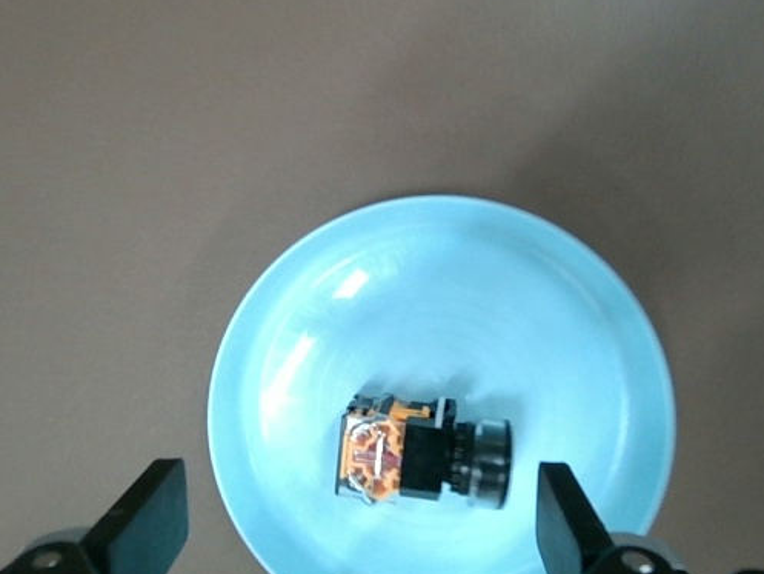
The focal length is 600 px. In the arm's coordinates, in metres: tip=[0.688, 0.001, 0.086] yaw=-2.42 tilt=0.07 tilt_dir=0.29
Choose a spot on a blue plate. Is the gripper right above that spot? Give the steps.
Blue plate: pixel (418, 297)
Going straight down, the gripper lands at: (381, 424)
Error right in the image: about 0.015 m
Error up in the image: about 0.046 m
Image right, in the arm's axes = (cos(yaw), sin(yaw)) = (cos(-2.42), sin(-2.42)) = (-0.751, -0.661)
Image up, in the arm's axes = (-sin(yaw), cos(yaw)) = (0.661, -0.751)
Move = error right * image right + error up * image up = 0.015 * (-0.751, -0.661) + 0.046 * (0.661, -0.751) = (0.019, -0.044) m
Goal = tip + move = (0.688, 0.001) + (0.019, -0.044) = (0.707, -0.043) m
Distance to move = sqrt(0.019^2 + (-0.044)^2) = 0.048 m
Lined up (within 0.02 m)? 0.048 >= 0.02, so no
